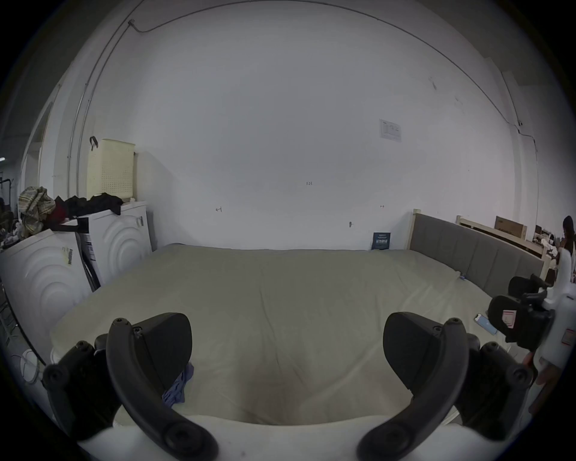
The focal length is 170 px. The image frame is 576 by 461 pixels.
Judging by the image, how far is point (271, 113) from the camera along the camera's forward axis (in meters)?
1.020

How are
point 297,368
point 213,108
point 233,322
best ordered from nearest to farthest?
point 297,368
point 233,322
point 213,108

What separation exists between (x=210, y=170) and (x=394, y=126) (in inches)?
59.37

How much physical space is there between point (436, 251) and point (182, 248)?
1.801 metres

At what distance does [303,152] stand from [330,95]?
0.532 metres

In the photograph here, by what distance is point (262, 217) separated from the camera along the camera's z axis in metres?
1.200

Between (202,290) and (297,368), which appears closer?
(297,368)

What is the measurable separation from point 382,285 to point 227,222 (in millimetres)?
1067

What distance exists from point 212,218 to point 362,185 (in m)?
1.143

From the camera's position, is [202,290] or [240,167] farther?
[240,167]

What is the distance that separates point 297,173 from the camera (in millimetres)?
1138

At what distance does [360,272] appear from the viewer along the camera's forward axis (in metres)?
0.845

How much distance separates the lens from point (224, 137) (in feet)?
3.430

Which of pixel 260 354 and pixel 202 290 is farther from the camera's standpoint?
pixel 202 290

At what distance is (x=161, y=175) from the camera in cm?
107.5

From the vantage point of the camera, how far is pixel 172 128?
986 mm

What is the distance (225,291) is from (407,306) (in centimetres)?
75.8

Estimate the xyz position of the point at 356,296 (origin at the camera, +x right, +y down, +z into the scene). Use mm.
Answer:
(286, 274, 647)

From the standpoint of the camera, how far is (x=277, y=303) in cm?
60.5

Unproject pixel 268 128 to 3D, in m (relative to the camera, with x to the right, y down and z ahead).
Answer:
(-0.140, -0.715, 1.049)

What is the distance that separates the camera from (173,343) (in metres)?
0.060

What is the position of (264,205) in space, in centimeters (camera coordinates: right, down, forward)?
(-16.8, -18.2, 118.0)

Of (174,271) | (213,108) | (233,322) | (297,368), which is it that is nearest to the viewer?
(297,368)
